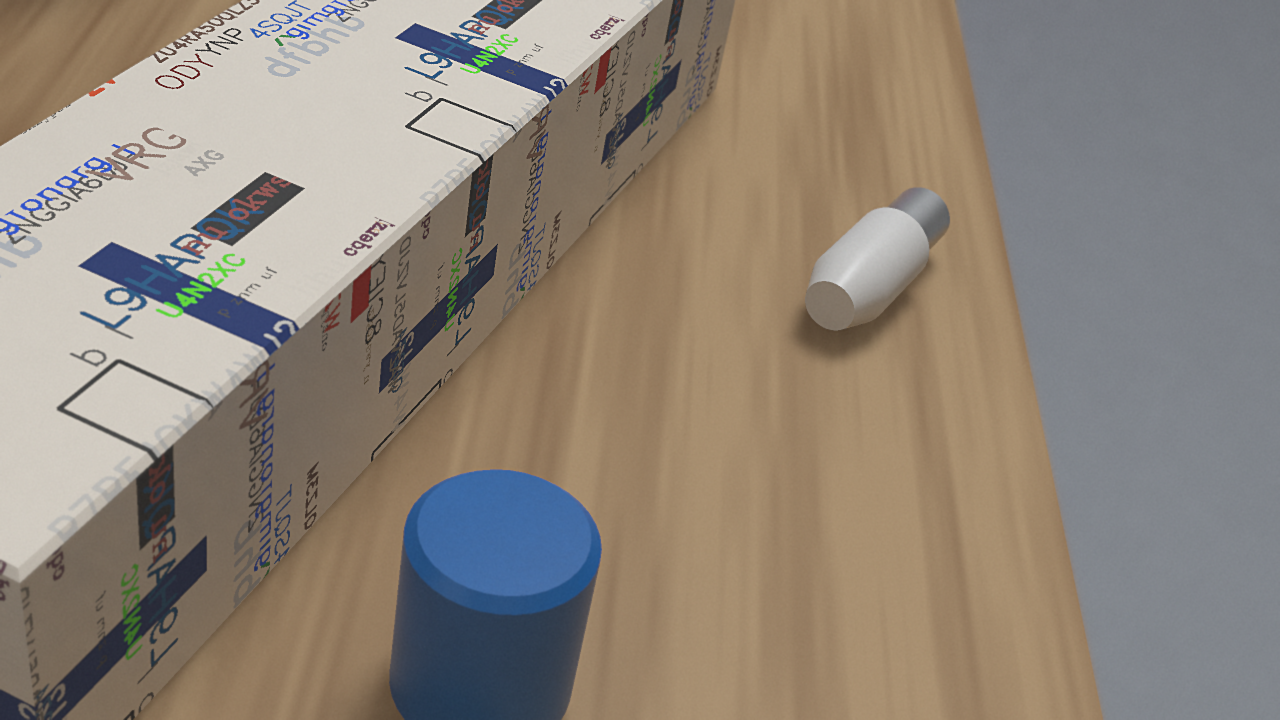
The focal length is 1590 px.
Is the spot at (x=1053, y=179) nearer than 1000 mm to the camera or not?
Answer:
no
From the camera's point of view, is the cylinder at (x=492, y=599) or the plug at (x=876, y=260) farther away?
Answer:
the plug
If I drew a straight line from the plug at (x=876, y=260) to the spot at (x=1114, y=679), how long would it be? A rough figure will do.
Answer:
1359 mm
